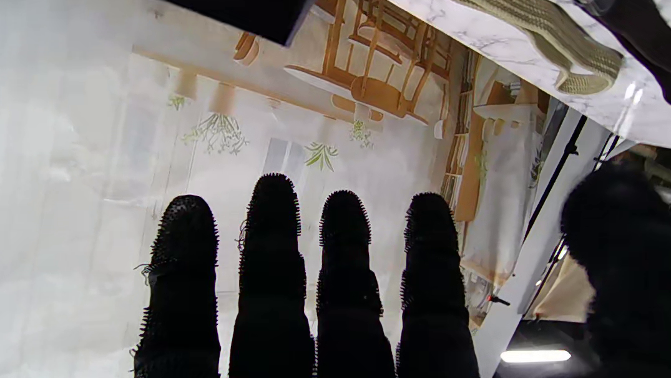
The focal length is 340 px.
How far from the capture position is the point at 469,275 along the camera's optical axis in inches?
48.29

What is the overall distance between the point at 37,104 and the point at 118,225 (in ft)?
0.616

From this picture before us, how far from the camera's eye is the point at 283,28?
222mm

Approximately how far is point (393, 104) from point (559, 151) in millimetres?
952

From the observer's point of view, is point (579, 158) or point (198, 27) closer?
point (198, 27)

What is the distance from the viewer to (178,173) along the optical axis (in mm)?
544

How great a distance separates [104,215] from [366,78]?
527 millimetres

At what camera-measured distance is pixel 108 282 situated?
1.694 feet

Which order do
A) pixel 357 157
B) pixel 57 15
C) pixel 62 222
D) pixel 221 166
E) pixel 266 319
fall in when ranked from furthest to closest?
pixel 357 157 → pixel 221 166 → pixel 62 222 → pixel 57 15 → pixel 266 319

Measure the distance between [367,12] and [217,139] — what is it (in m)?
0.381

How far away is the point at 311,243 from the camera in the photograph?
0.725 metres

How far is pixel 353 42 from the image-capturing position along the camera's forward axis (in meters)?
0.665

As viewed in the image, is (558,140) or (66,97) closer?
(66,97)

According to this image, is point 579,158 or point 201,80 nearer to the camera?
point 201,80

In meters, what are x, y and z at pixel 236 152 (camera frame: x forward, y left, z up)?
(0.592, 0.170, 0.063)

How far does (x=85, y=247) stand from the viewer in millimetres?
493

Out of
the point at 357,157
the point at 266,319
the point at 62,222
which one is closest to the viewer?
the point at 266,319

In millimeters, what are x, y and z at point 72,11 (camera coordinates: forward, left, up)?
(432, 337, 228)

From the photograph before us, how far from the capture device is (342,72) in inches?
26.54

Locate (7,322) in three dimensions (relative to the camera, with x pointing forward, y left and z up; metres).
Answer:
(0.461, 0.442, -0.179)

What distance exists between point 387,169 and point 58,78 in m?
0.619

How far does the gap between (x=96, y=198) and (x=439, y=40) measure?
2.527 feet

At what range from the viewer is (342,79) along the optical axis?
679 millimetres
